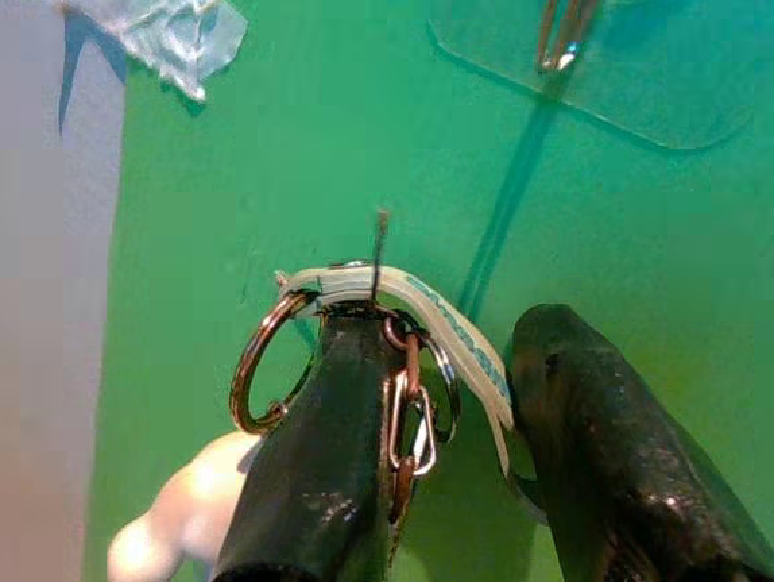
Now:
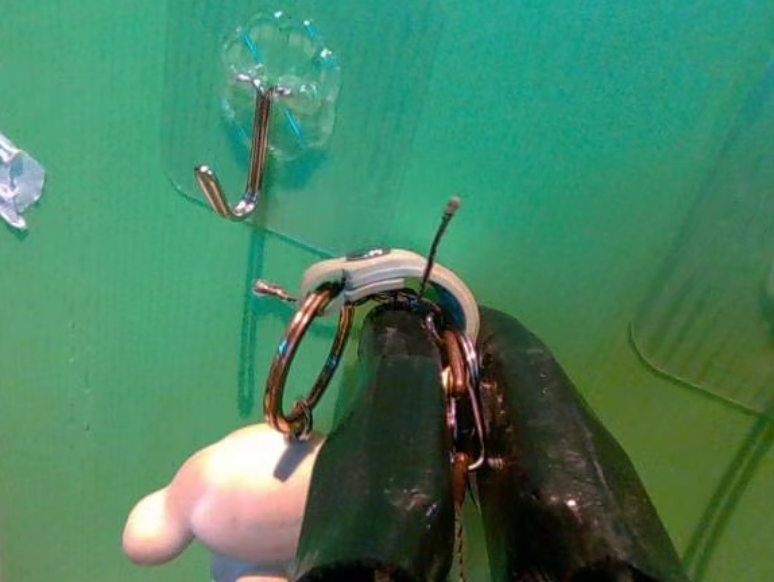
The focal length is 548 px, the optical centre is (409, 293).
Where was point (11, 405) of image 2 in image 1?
[143, 319]
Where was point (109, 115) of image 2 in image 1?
out of view
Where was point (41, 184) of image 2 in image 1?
[237, 42]
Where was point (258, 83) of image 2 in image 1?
out of view
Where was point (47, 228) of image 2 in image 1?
[233, 102]
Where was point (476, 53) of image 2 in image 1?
out of view
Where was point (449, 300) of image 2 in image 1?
moved
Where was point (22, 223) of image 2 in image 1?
[201, 93]
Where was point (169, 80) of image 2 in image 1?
out of view
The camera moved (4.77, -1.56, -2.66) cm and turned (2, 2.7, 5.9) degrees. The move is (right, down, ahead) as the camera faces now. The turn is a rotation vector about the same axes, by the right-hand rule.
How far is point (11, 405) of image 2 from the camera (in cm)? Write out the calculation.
Same point in image 1: (143, 319)
Lens distortion: small
With the camera's turn undone = (143, 319) rotated by (-2, -2.7, -5.9) degrees = (115, 368)
Disparity in x = 115 − 11 = 104 px
Pixels from centre = 115 − 409 = -294 px
Depth = (focal length × move right − pixels from centre × move ahead) / disparity = (548 × 4.77 − (-294) × (-2.66)) / 104 = (2613.96 − 782.04) / 104 = 1831.92 / 104 = 17.6 cm
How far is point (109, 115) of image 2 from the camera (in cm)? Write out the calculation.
Same point in image 1: out of view, so can't triangulate
Depth ≈ 12.1 cm
